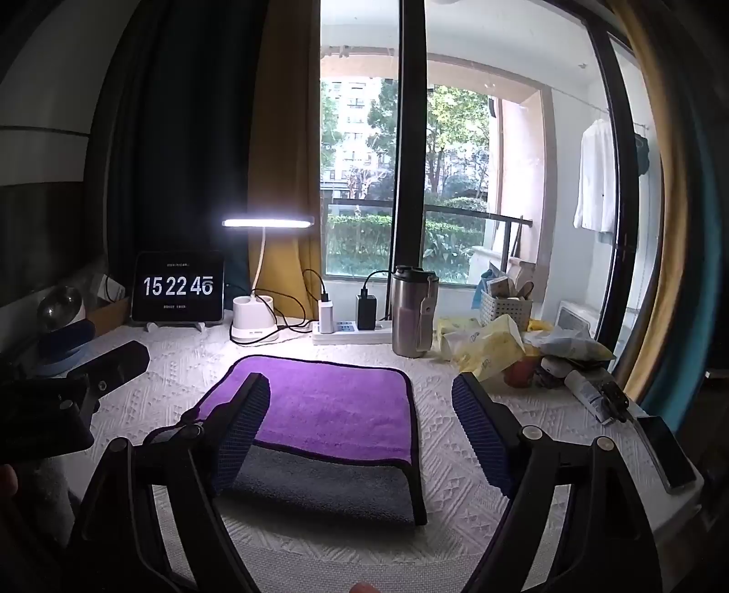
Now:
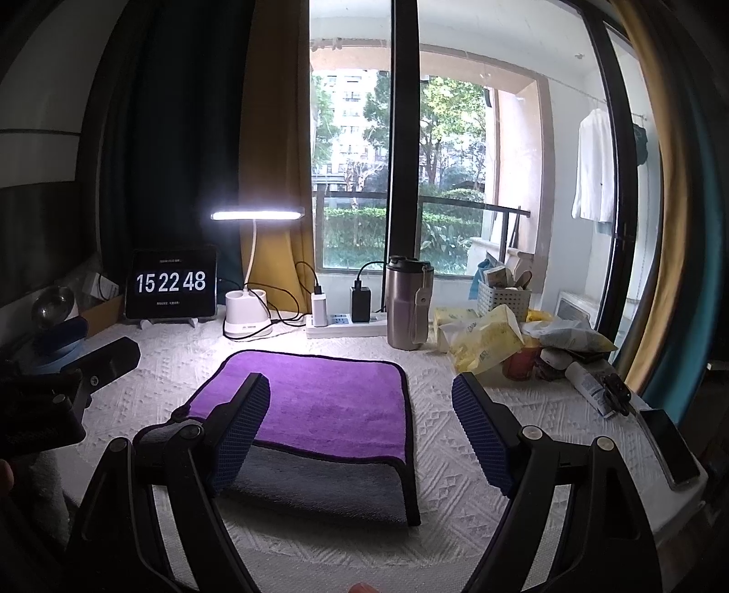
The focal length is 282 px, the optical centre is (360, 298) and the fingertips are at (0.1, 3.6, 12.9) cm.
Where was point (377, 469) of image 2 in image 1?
[384, 472]
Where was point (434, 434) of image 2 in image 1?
[438, 439]
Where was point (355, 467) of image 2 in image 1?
[363, 470]
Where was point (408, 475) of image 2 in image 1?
[414, 477]
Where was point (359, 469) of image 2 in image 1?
[367, 471]
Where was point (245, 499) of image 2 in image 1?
[257, 500]
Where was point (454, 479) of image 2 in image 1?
[458, 481]
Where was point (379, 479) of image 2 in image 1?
[386, 481]
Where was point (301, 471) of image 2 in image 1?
[311, 473]
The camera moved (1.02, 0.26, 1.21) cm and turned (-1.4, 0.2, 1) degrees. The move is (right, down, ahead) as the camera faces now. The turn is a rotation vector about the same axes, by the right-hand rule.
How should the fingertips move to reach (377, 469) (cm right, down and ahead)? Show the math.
Same point in image 1: (384, 472)
Lens distortion: too large to triangulate
Depth by eye ≈ 23.7 cm
Right of the camera ≈ 1.7 cm
Down from the camera ≈ 16.7 cm
Offset = (right, down, depth) − fingertips = (1.7, 16.7, 23.7) − (0.1, 3.6, 12.9) = (1.6, 13.1, 10.8) cm
Between the fingers? no
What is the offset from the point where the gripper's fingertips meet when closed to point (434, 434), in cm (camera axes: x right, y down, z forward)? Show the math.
Same point in image 1: (438, 439)
Lens distortion: too large to triangulate
Depth by eye ≈ 30.3 cm
Right of the camera ≈ 9.0 cm
Down from the camera ≈ 16.5 cm
Offset = (right, down, depth) − fingertips = (9.0, 16.5, 30.3) − (0.1, 3.6, 12.9) = (8.9, 12.9, 17.4) cm
Between the fingers? no
